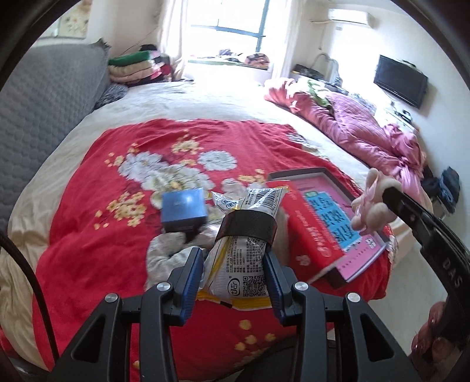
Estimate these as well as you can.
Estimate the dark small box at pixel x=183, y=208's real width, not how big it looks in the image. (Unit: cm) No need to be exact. 7 centimetres
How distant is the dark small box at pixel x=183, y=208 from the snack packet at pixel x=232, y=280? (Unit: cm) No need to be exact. 20 centimetres
